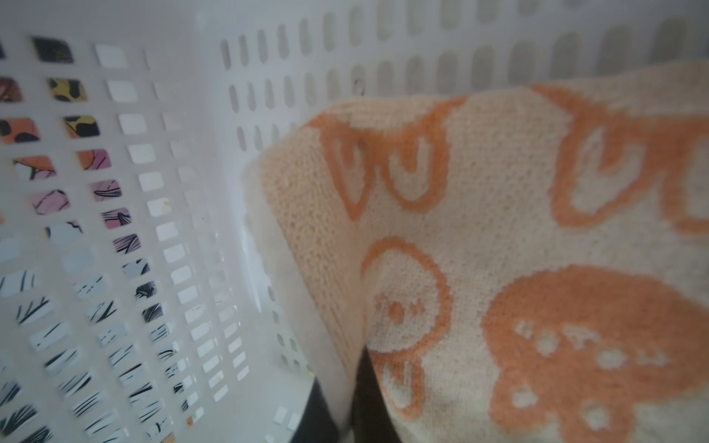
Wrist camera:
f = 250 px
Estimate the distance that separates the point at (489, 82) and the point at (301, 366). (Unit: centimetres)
17.0cm
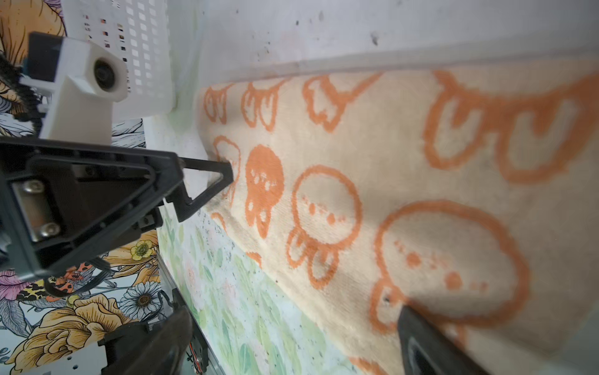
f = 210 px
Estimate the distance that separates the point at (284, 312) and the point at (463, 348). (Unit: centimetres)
13.7cm
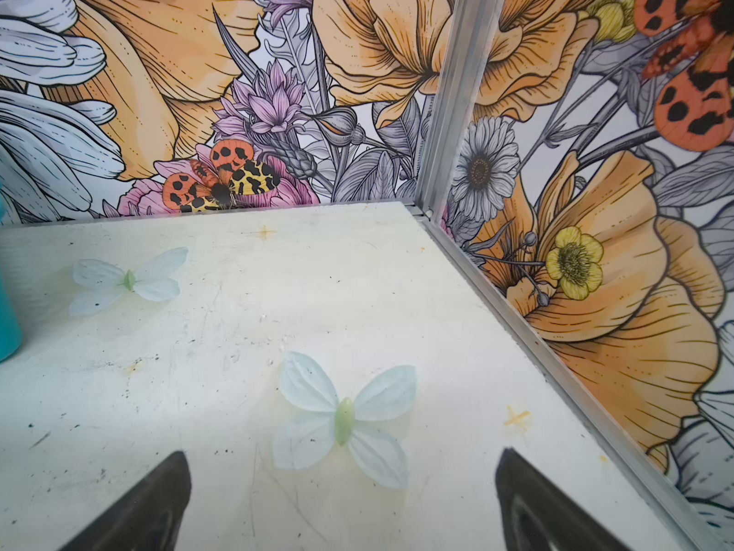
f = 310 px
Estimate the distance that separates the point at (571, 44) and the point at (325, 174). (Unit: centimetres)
29.3cm
